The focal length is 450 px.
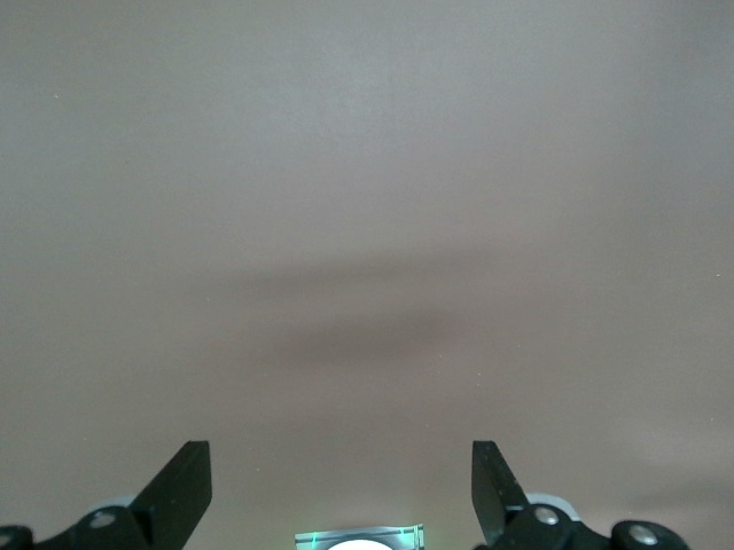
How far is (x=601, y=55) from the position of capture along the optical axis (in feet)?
1.66

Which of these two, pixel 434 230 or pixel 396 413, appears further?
pixel 396 413

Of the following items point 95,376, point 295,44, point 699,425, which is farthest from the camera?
point 699,425

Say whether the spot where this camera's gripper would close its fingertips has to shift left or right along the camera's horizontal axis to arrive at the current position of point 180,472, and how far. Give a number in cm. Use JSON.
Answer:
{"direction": "left", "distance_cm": 4.5}

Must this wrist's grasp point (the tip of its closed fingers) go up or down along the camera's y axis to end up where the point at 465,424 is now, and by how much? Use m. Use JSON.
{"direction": "down", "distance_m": 0.142}

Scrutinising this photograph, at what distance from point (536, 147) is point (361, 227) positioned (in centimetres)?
23.1

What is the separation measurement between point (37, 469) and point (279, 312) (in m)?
0.42

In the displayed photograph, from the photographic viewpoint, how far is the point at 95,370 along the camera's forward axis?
0.59m

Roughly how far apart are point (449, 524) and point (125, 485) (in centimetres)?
48.0

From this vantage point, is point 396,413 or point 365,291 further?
point 396,413

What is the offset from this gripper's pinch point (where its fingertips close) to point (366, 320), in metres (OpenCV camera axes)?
(0.005, -0.010, 0.418)

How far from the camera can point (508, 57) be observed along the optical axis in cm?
50.4

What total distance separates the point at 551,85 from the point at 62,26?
54.8 cm

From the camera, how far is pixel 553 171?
1.770 feet

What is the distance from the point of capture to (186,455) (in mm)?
138

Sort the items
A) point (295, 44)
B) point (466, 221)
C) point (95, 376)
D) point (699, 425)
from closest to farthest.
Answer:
point (295, 44)
point (466, 221)
point (95, 376)
point (699, 425)

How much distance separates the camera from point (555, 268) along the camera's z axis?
0.57 m

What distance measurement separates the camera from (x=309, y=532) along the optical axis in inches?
26.27

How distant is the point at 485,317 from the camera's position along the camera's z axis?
0.59 m

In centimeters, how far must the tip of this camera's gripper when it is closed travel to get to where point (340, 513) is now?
57.5

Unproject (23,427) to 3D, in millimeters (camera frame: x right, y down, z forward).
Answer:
(-475, 203, 604)

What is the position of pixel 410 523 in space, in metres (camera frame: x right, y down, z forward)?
(0.060, 0.369, 0.669)

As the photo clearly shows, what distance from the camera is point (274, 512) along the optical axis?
2.151 ft

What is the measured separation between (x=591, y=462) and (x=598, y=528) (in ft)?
0.40

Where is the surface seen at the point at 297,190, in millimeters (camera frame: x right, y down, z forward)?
(-88, -108, 535)

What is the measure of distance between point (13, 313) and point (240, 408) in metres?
0.31
